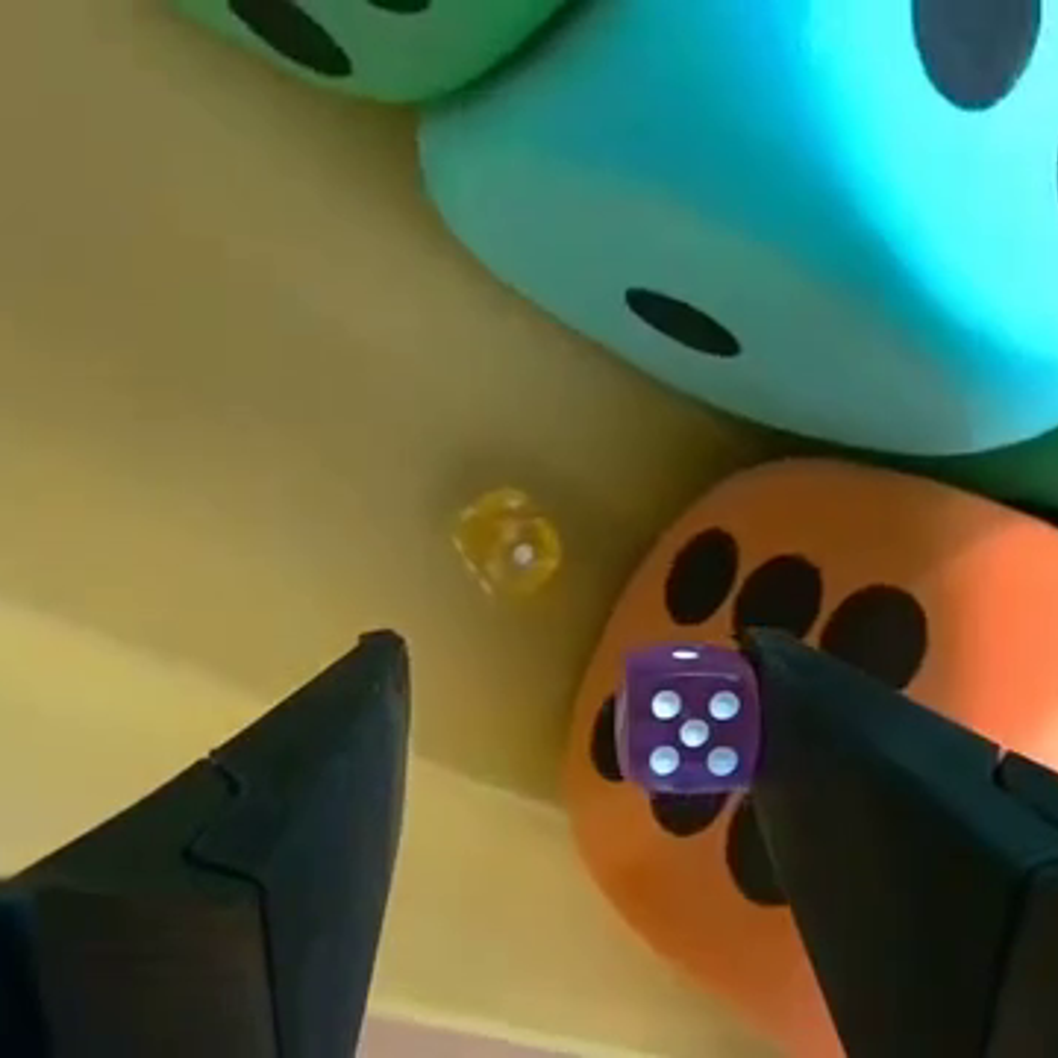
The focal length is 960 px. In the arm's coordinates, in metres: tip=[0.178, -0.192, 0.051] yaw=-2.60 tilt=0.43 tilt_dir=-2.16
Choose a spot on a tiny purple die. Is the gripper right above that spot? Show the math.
Tiny purple die: pixel (689, 718)
Where the gripper would land: (596, 687)
Gap right in the image ~ 0.004 m
Gap up in the image ~ 0.000 m
Image right, in the arm's axes = (cos(yaw), sin(yaw)) = (cos(-2.60), sin(-2.60)) = (-0.857, -0.516)
Image up, in the arm's axes = (-sin(yaw), cos(yaw)) = (0.516, -0.857)
Move = gap right * image right + gap up * image up = 0.004 * (-0.857, -0.516) + 0.000 * (0.516, -0.857) = (-0.003, -0.002) m
New position = tip + move = (0.178, -0.192) + (-0.003, -0.002) = (0.175, -0.194) m
Length of the move = sqrt((-0.003)**2 + (-0.002)**2) = 0.004 m
Lined up (within 0.02 m)? 0.004 < 0.02, so yes
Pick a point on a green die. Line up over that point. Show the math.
Green die: pixel (386, 48)
Where the gripper would land: (596, 687)
Gap right in the image ~ -0.019 m
Gap up in the image ~ 0.070 m
Image right, in the arm's axes = (cos(yaw), sin(yaw)) = (cos(-2.60), sin(-2.60)) = (-0.857, -0.516)
Image up, in the arm's axes = (-sin(yaw), cos(yaw)) = (0.516, -0.857)
Move = gap right * image right + gap up * image up = -0.019 * (-0.857, -0.516) + 0.070 * (0.516, -0.857) = (0.052, -0.050) m
New position = tip + move = (0.178, -0.192) + (0.052, -0.050) = (0.230, -0.242) m
Length of the move = sqrt(0.052**2 + (-0.050)**2) = 0.072 m
Lined up before the move (within 0.02 m)? 0.072 >= 0.02, so no
